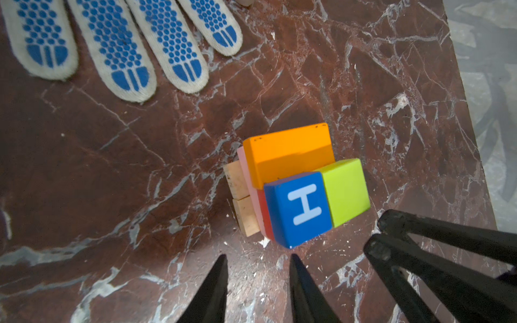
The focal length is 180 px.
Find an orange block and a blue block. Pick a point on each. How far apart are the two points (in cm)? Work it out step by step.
Orange block: pixel (282, 154), depth ~ 10.7 cm
Blue block: pixel (295, 194), depth ~ 9.0 cm
Offset across the image ~ 2.0 cm
Depth offset = 10.7 - 9.0 = 1.7 cm
Distance = sqrt(offset across the image**2 + depth offset**2) = sqrt(2.0**2 + 1.7**2) = 2.6 cm
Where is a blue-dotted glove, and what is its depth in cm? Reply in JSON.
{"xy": [44, 46], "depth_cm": 9.9}
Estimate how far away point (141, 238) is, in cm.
11.4
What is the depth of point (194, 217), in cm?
12.7
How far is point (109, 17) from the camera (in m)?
0.11
